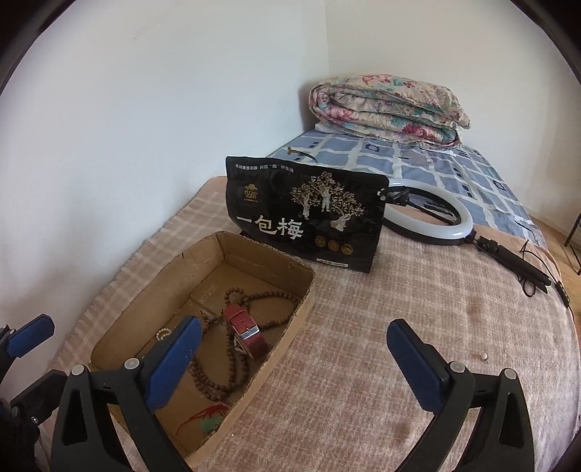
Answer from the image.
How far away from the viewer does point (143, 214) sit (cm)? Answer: 38.8
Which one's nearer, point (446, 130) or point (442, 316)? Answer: point (442, 316)
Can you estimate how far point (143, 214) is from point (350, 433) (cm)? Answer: 50.5
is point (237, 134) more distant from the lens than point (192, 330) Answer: yes
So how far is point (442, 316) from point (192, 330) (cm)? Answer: 29.9
